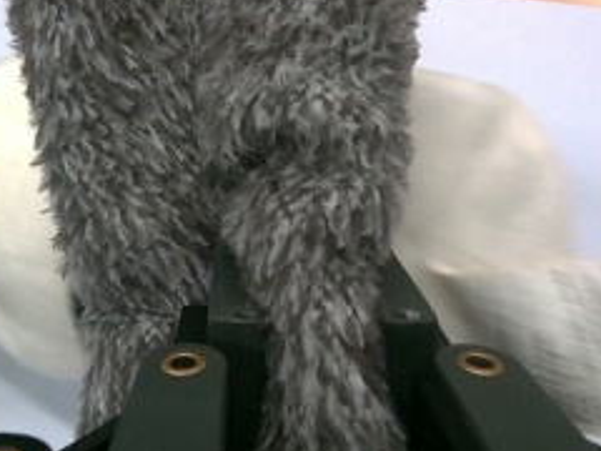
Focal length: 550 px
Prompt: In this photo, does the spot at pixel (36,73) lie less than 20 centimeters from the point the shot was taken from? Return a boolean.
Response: True

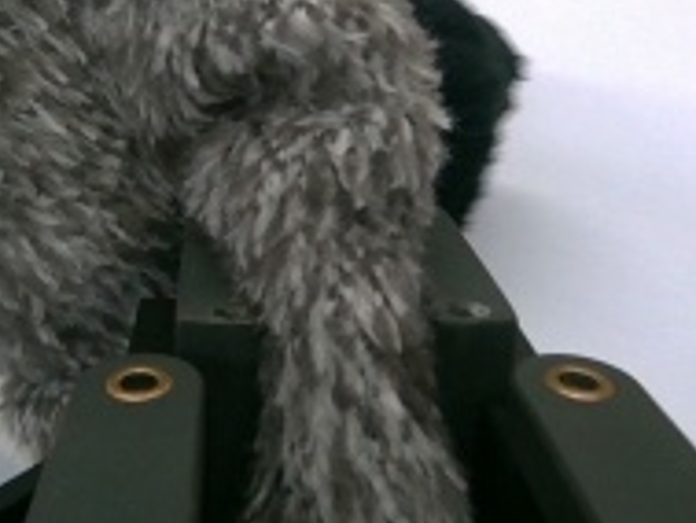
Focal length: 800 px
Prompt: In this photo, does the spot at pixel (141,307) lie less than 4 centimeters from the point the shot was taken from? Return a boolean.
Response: False

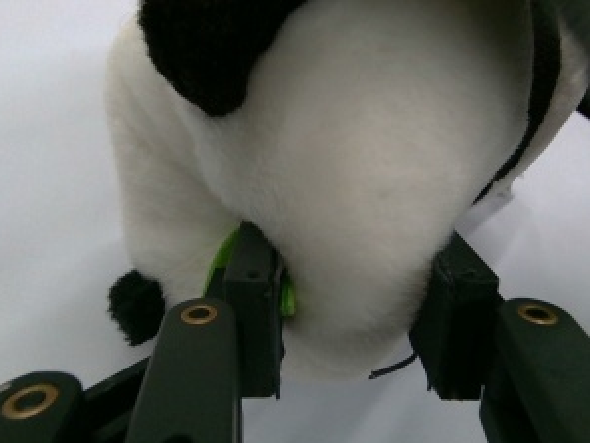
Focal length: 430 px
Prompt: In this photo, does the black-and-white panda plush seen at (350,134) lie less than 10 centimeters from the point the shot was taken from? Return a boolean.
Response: True

